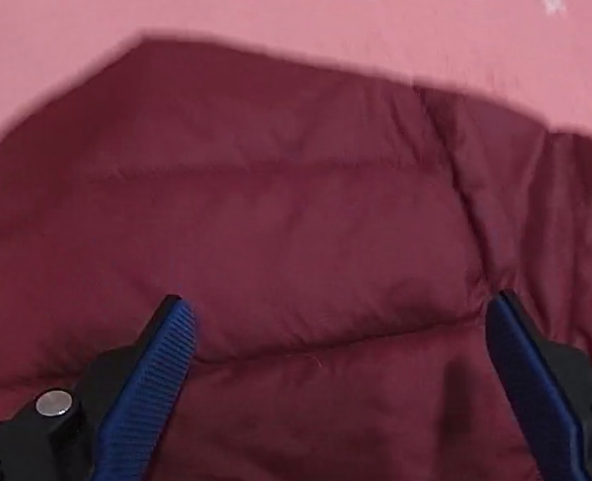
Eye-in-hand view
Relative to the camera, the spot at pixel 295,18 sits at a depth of 389 millimeters.
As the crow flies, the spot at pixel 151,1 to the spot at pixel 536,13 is 370 millimeters.
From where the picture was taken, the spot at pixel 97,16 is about 377 millimeters away.
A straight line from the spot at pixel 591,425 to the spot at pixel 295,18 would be 386 millimeters long.
